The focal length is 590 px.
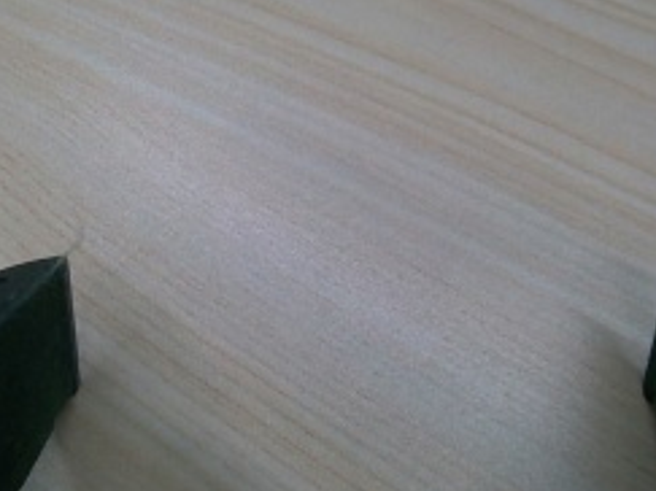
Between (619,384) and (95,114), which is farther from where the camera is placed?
(95,114)

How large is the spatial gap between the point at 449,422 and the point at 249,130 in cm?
6.7

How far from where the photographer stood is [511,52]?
0.131 metres

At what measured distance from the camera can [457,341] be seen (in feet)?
0.331

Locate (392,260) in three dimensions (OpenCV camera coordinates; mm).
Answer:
(12, 3, 107)

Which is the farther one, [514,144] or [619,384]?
[514,144]

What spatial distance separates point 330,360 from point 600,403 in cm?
4.4

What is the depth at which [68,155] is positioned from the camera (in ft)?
0.375

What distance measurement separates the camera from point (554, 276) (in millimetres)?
107

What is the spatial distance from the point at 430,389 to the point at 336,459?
19 mm

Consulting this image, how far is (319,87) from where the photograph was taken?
0.408 feet

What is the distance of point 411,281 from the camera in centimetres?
10.5

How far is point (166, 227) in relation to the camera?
0.108 m

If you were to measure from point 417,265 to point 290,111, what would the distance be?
1.65 inches

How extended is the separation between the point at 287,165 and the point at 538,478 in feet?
0.228

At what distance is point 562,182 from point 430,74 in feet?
0.118

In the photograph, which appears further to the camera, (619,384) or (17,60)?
(17,60)

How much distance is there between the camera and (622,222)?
112mm

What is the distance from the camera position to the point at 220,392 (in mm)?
95

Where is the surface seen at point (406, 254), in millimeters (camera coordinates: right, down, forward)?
(14, 2, 108)

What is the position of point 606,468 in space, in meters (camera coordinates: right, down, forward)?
(0.043, 0.034, 0.093)
